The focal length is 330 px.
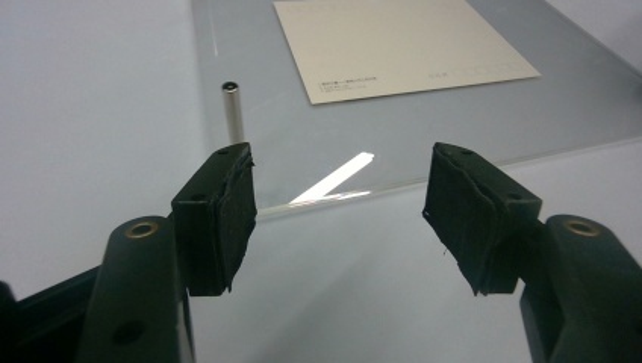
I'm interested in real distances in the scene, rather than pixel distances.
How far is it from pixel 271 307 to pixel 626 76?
0.330m

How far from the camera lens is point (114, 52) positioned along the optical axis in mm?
232

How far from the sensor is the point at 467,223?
0.276 ft

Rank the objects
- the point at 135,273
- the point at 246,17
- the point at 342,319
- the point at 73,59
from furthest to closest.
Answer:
the point at 246,17 > the point at 73,59 > the point at 342,319 > the point at 135,273

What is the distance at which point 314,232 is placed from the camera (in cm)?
16.0

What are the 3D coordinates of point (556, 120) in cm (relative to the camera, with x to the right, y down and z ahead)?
(16.3, -4.3, 22.6)

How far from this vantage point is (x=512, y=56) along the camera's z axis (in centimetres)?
26.9

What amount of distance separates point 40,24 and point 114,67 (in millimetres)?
82

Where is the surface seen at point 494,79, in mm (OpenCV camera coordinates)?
(131, -78, 247)

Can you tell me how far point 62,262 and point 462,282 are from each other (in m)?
0.178

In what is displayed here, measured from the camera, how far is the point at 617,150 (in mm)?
212

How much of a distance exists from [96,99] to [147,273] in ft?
0.626

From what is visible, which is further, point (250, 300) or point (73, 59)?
point (73, 59)

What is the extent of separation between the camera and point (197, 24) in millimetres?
261

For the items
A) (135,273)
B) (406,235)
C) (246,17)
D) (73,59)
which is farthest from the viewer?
(246,17)

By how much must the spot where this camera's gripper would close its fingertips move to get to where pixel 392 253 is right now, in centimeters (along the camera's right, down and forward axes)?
(2.9, 3.9, 4.9)

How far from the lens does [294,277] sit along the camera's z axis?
0.146 meters

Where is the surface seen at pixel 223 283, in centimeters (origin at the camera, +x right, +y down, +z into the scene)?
(-2.4, 2.5, 8.0)

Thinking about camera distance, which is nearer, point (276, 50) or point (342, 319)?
point (342, 319)

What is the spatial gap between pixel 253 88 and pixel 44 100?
0.411ft

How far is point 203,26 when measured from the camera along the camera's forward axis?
0.852ft

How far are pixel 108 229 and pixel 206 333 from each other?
0.070 m

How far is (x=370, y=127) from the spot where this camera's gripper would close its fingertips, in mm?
106

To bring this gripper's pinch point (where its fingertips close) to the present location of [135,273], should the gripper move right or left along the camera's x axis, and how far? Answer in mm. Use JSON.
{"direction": "left", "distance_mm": 39}

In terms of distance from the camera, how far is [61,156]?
0.174 metres

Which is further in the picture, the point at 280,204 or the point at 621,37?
the point at 621,37

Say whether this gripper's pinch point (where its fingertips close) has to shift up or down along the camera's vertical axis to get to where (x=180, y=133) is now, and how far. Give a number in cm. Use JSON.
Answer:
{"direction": "up", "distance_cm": 2.3}
